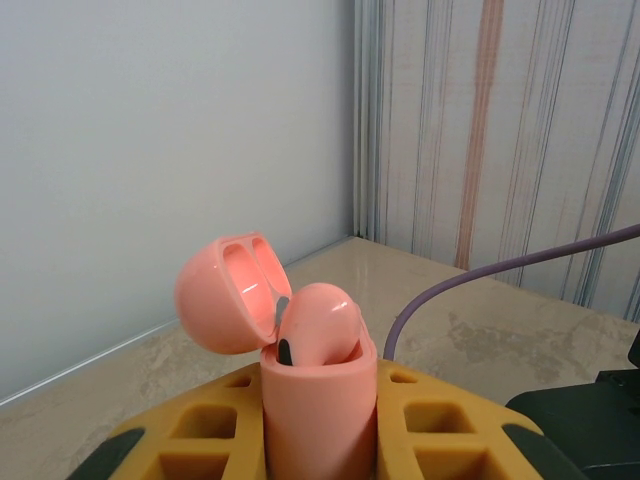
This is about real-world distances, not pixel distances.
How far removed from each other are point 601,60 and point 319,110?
0.506m

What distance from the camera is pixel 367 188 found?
93.2 cm

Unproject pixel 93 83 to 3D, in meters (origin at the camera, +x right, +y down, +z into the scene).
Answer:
(-0.308, -0.213, 0.535)

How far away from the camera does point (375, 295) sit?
2.233 ft

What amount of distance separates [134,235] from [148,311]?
0.145 m

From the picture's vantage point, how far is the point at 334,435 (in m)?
0.062

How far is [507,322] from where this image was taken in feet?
1.944

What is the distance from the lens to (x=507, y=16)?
641mm

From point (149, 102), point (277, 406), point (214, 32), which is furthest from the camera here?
point (214, 32)

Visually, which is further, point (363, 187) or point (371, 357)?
point (363, 187)

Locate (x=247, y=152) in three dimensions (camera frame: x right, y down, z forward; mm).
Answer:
(-132, -164, 752)

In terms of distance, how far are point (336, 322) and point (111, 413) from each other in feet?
1.631

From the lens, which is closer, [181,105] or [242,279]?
[242,279]

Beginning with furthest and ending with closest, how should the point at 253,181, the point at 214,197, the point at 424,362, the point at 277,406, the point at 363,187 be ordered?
1. the point at 363,187
2. the point at 253,181
3. the point at 214,197
4. the point at 424,362
5. the point at 277,406

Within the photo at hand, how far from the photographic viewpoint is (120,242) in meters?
0.622

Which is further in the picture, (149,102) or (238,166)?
(238,166)

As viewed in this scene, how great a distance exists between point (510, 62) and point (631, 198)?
29.1cm

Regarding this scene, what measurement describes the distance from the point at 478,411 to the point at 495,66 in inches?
29.57

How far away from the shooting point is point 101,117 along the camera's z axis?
0.554 metres

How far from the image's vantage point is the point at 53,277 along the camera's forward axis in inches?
22.26

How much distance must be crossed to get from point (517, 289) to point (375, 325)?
27.8 centimetres

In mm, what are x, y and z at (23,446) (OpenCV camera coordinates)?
(-318, 227, 420)

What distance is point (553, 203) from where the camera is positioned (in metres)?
0.675
